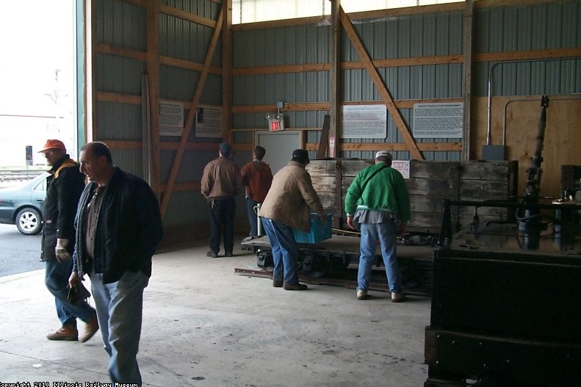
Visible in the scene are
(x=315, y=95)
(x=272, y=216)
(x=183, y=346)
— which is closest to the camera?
(x=183, y=346)

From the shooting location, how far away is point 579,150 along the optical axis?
37.1ft

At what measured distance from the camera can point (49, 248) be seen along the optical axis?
5933 mm

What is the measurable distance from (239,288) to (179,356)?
117 inches

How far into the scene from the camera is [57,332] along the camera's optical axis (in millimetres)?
6281

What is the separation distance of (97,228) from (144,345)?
7.09 ft

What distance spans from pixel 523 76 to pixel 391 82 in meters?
2.54

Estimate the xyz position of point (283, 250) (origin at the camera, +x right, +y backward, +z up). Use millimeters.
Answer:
(-102, -8672, -794)

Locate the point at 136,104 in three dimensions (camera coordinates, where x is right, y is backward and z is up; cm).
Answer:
(-294, -1199, 170)

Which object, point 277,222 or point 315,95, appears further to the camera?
point 315,95

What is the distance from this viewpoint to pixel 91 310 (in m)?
6.04

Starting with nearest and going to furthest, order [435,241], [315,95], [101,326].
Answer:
[101,326] → [435,241] → [315,95]

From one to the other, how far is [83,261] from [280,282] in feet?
15.0

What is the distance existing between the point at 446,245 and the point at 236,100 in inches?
442

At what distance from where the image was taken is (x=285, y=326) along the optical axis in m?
6.93

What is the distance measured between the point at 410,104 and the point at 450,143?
3.68 feet

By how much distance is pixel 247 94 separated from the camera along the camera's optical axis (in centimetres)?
1437

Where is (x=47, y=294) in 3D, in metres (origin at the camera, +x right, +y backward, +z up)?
(-3.23, -8.30, -1.35)

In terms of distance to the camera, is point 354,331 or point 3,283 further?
point 3,283

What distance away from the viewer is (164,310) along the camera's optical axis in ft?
24.8

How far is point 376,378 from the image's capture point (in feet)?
17.4

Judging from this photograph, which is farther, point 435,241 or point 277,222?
point 435,241

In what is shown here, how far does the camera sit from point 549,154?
11563 mm
